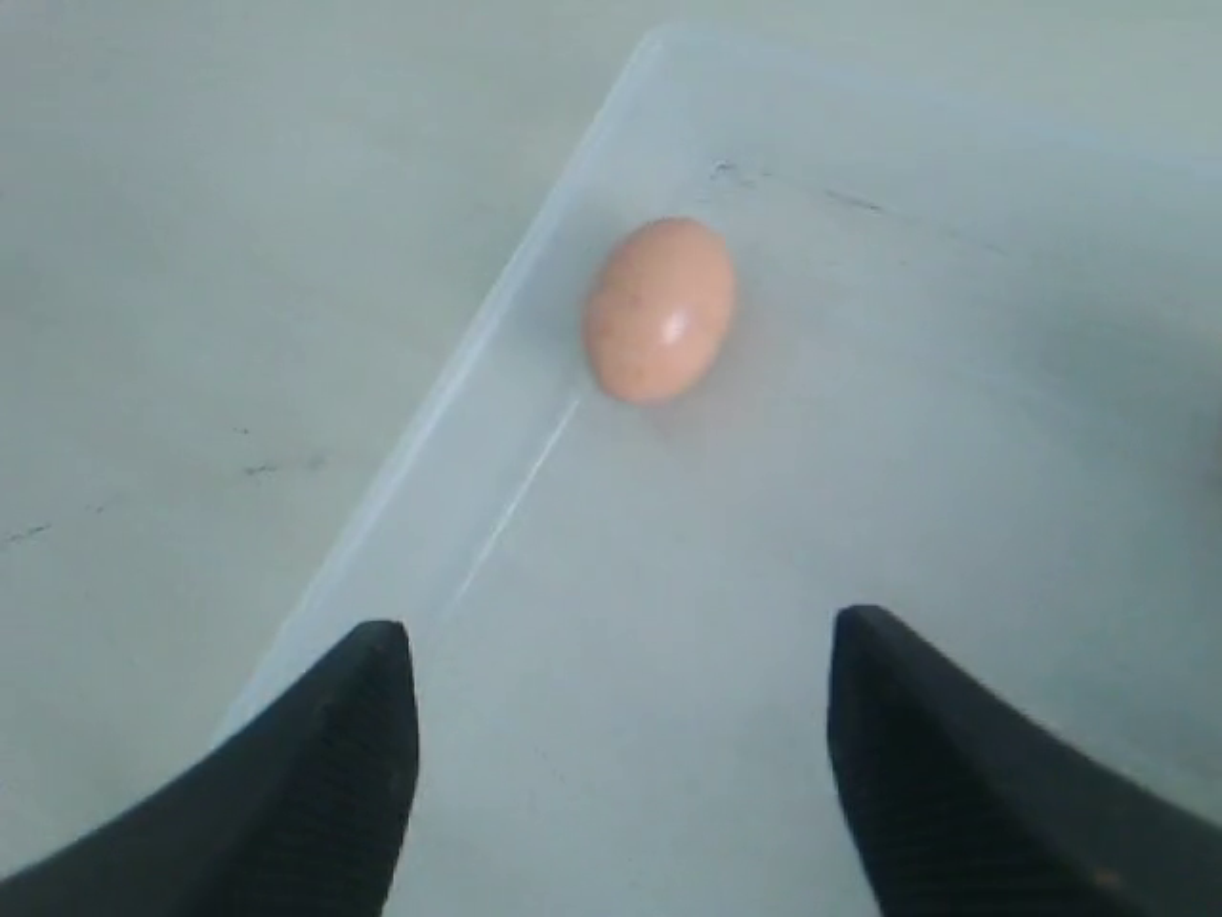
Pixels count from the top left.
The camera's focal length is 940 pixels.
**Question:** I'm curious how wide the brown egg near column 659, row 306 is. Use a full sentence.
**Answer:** The estimated width of the brown egg near column 659, row 306 is 39 mm.

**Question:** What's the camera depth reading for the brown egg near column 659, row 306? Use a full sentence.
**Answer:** The brown egg near column 659, row 306 is at a depth of 258 mm.

